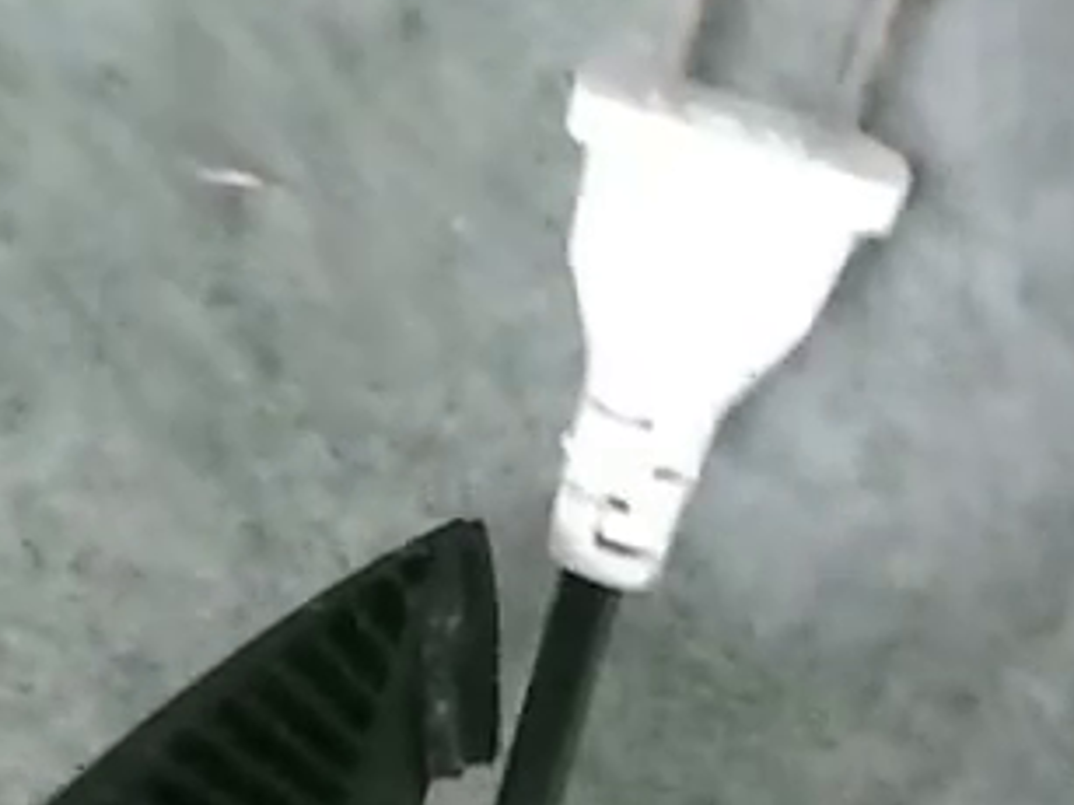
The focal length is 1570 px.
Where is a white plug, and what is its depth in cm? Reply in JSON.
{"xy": [722, 215], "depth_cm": 12.2}
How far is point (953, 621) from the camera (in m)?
0.143
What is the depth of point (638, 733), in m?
0.147
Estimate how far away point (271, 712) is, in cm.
10.3
